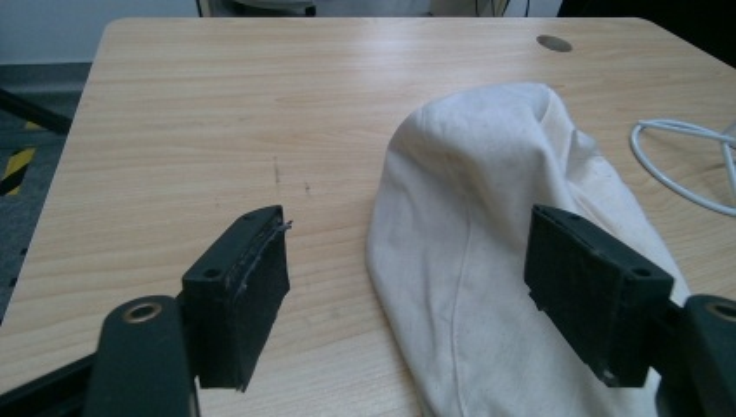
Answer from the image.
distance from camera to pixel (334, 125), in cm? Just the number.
32.9

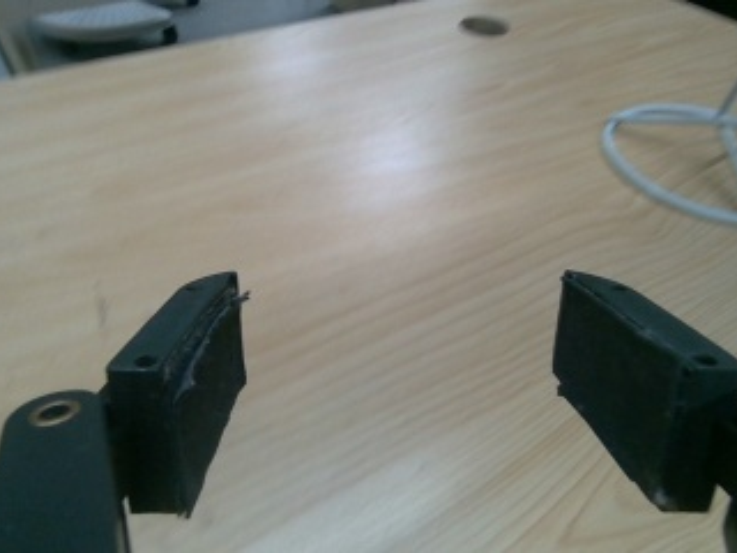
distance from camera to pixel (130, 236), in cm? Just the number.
27.6

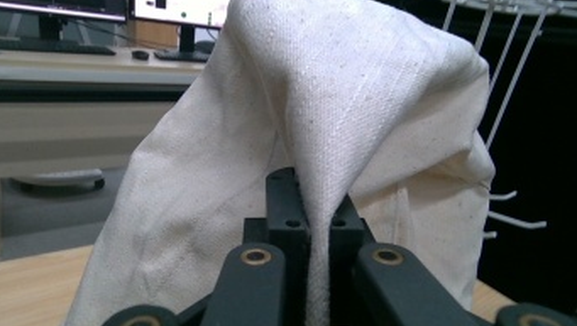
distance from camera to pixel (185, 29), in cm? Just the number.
180.2

